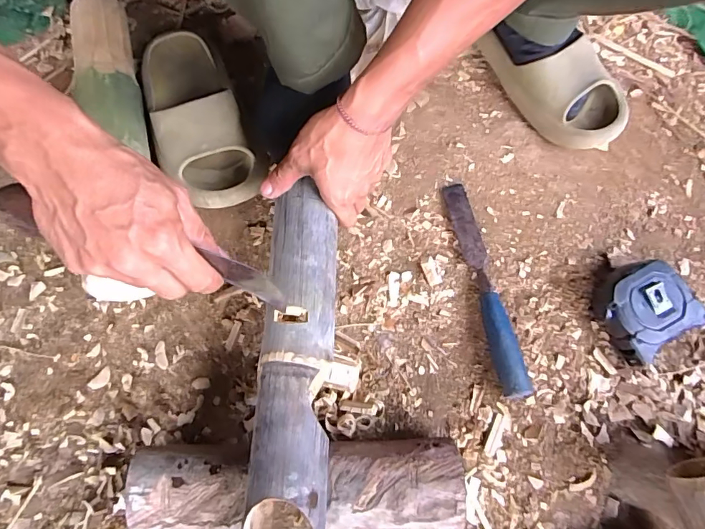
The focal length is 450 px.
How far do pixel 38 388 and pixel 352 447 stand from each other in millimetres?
319

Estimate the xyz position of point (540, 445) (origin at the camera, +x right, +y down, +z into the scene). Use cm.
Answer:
(17.3, 16.7, 41.0)

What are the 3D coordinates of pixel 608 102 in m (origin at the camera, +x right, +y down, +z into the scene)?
(0.288, -0.182, 0.506)

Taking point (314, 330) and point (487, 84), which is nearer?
point (314, 330)

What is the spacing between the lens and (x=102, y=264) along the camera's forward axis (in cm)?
27.4

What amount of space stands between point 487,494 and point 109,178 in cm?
39.5

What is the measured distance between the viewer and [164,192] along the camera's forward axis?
0.28 metres

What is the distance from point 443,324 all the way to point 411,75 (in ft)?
0.78

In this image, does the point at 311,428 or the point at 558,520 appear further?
the point at 558,520

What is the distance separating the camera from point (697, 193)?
492 millimetres

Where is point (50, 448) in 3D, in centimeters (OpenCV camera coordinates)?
(-28.7, 17.5, 42.7)

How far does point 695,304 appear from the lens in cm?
41.8

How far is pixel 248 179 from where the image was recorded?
1.567 ft

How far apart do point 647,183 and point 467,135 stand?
20.5 cm

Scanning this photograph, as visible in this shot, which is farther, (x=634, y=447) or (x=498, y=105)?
(x=498, y=105)

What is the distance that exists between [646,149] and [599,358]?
255 mm

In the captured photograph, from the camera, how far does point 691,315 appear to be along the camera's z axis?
413 mm

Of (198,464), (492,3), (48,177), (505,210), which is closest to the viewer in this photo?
(48,177)

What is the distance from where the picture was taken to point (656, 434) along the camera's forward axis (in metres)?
0.40

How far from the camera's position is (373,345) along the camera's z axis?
0.45 meters

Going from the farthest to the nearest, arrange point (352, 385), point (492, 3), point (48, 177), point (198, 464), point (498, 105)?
1. point (498, 105)
2. point (352, 385)
3. point (198, 464)
4. point (492, 3)
5. point (48, 177)

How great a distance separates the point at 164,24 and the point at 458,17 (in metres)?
0.45

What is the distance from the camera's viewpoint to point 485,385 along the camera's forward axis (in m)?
0.43
